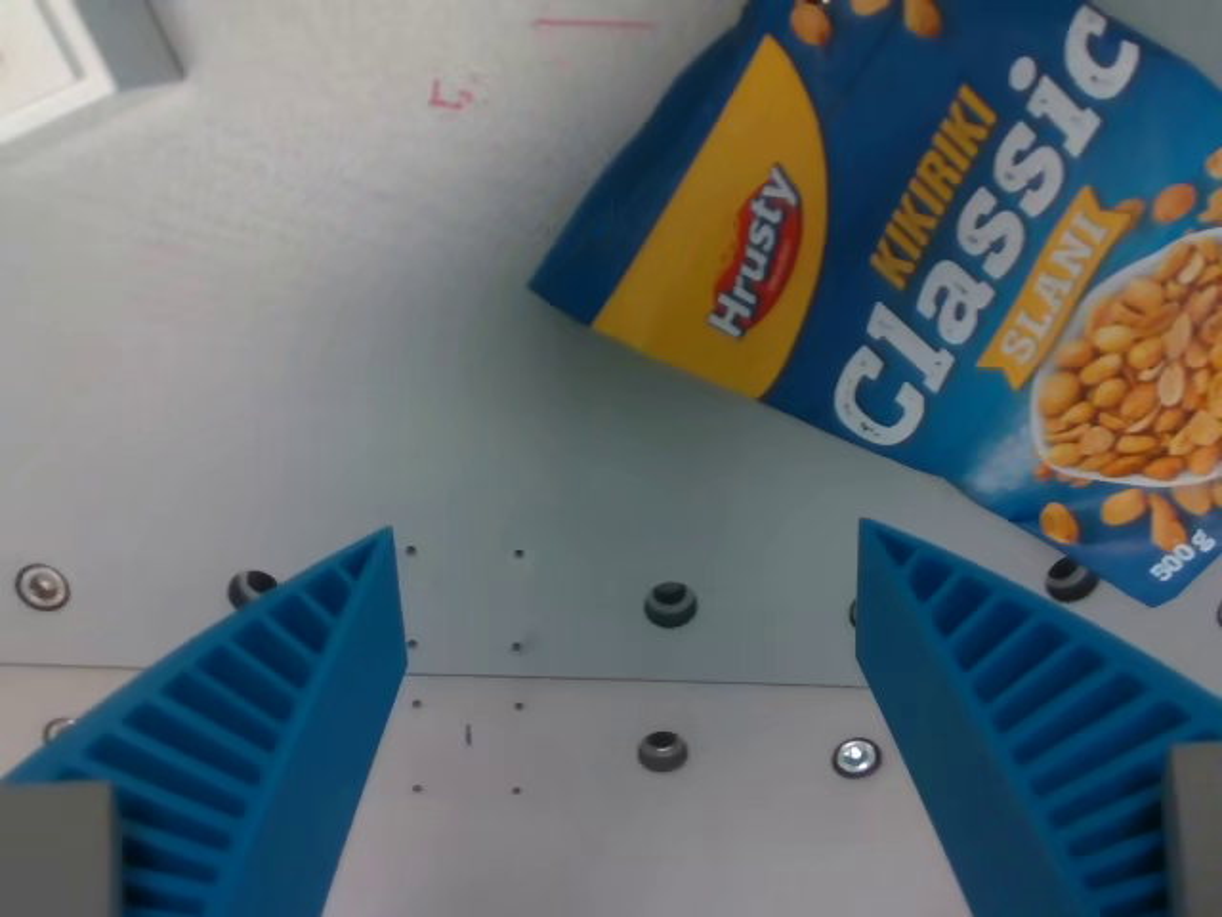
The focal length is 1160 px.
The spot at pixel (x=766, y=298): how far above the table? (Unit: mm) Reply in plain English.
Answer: Its height is 34mm.
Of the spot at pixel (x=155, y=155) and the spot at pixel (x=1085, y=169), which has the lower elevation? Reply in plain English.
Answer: It's the spot at pixel (x=155, y=155).
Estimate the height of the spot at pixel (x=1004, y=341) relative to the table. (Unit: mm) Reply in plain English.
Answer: It's 33mm up.
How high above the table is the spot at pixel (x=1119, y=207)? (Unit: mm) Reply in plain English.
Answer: It's 39mm up.
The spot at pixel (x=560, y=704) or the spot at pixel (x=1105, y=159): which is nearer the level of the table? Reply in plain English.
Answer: The spot at pixel (x=560, y=704) is lower.
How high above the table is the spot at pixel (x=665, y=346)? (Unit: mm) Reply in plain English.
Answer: Its height is 35mm.
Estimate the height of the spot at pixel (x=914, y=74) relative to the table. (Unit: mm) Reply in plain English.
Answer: It's 34mm up.
